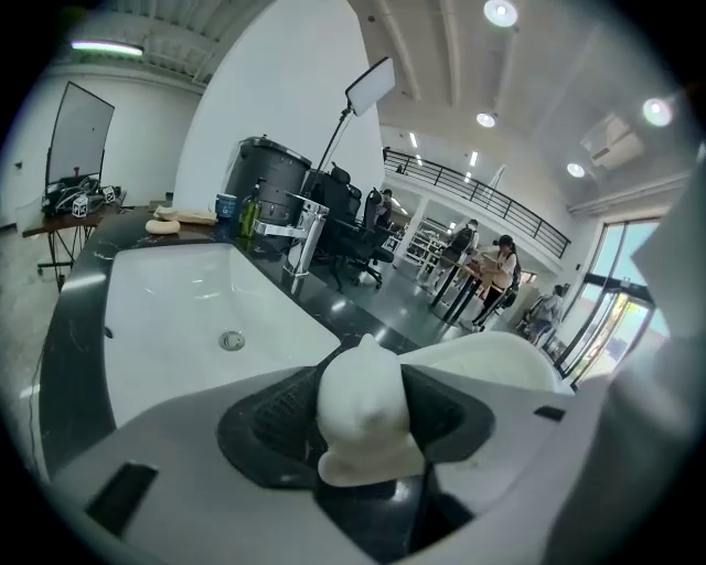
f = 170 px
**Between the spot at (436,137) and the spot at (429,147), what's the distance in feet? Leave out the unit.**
1.5

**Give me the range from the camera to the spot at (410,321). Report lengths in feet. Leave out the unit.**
5.9

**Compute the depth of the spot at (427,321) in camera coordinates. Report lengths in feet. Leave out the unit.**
6.5

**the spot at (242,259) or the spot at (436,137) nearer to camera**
spot at (242,259)

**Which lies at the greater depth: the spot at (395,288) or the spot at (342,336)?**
spot at (395,288)

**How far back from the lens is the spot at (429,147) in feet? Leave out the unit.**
16.2

